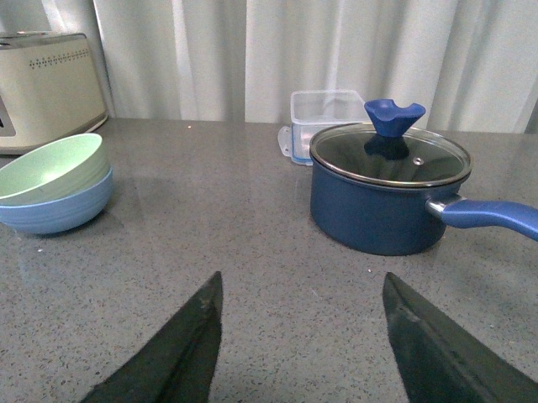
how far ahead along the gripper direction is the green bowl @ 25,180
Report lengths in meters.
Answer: Approx. 0.295 meters.
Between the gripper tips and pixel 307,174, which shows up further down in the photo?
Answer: The gripper tips.
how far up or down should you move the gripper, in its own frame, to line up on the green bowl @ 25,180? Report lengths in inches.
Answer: Down 4.3 inches.
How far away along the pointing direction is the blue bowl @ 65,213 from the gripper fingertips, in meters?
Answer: Approx. 0.224 meters.
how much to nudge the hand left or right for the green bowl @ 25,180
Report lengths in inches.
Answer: Left 12.3 inches.
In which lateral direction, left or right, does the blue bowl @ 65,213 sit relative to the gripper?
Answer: Left.
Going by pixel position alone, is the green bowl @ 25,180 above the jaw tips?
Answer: Yes.
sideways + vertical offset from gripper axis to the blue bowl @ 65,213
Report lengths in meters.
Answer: Left 0.225 meters, then down 0.114 meters.
